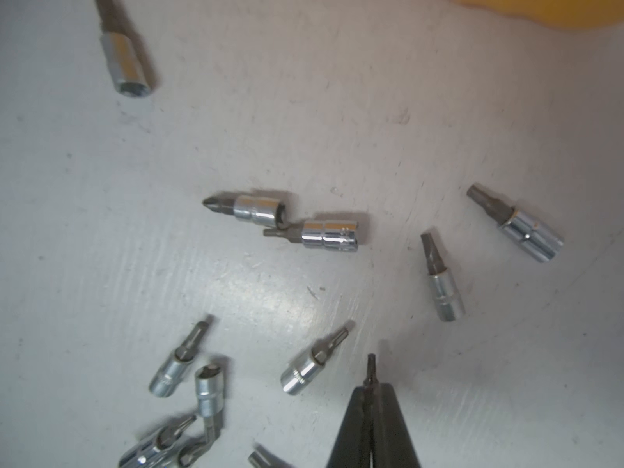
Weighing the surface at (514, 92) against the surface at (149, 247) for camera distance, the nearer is the surface at (514, 92).
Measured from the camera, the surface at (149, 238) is 0.12 m away.
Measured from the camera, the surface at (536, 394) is 0.10 m away.
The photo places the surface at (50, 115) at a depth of 0.12 m.
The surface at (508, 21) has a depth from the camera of 0.09 m.
